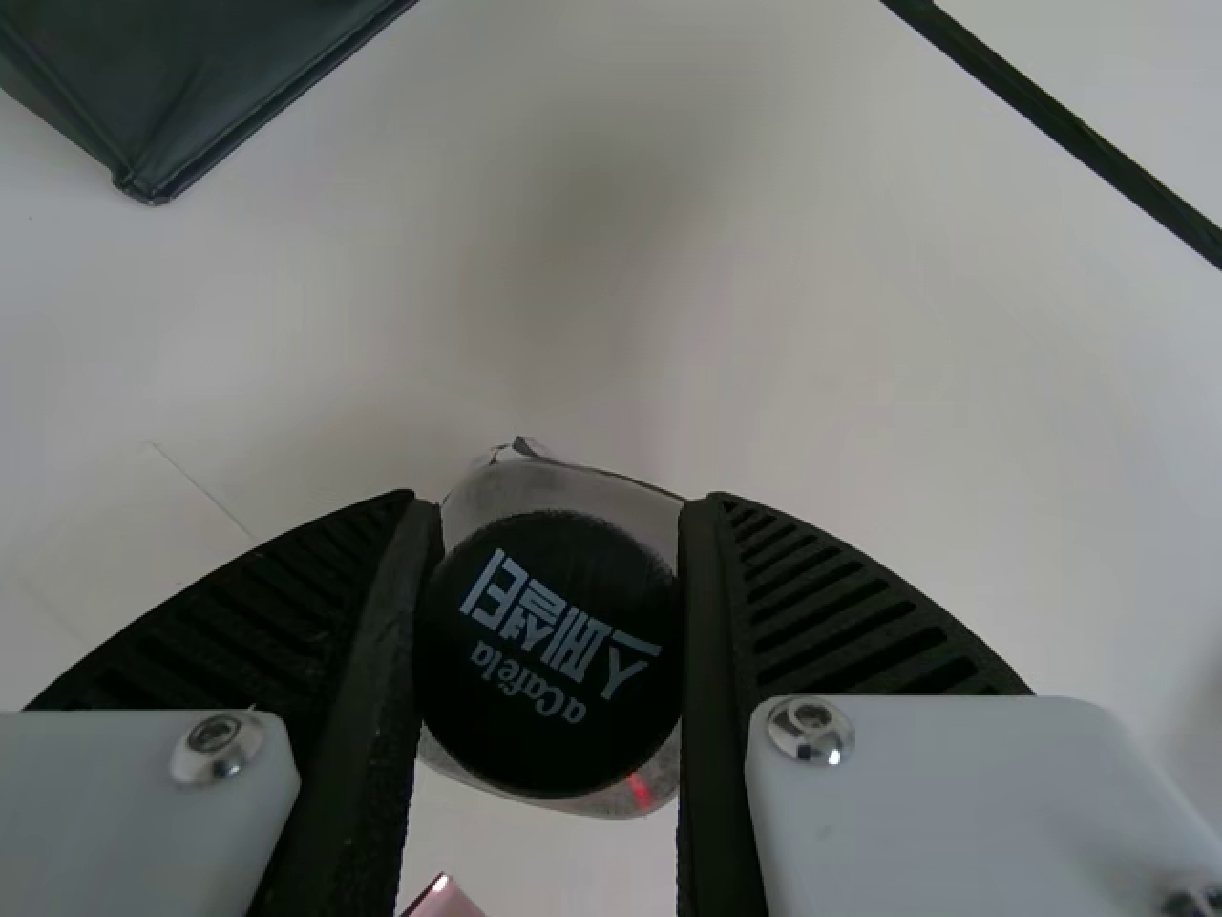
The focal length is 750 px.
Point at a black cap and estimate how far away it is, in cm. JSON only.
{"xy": [548, 621], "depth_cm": 10.2}
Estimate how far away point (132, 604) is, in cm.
25.3
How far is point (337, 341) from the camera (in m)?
0.276
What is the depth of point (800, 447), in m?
0.284
